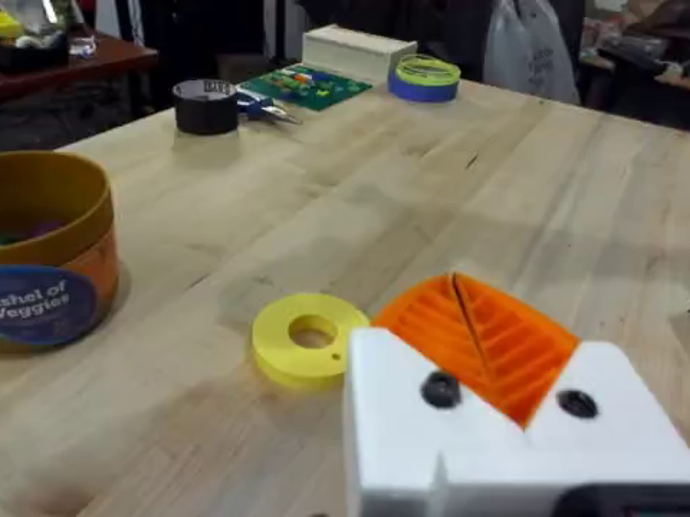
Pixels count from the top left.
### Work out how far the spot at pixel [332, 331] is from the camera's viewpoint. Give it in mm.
396 mm

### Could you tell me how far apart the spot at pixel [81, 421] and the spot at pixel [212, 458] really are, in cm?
9.1 cm

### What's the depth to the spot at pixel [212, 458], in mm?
314 mm

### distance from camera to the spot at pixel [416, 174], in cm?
64.3 cm

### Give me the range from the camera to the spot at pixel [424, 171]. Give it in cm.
65.2 cm

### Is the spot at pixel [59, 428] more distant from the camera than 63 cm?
no

